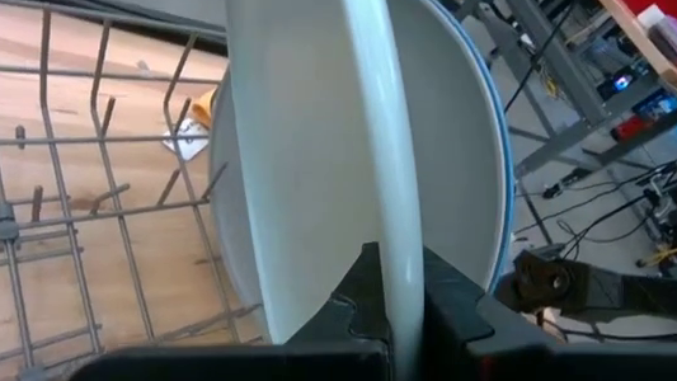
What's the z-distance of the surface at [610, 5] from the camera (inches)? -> 73.5 inches.
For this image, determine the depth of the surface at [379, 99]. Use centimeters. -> Approximately 6.6 centimeters.
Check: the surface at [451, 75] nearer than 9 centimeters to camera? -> nope
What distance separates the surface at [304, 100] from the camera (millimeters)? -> 155 millimeters or so.
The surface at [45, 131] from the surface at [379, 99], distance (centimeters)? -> 38.1 centimeters or so.
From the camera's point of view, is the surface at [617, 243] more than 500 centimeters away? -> nope
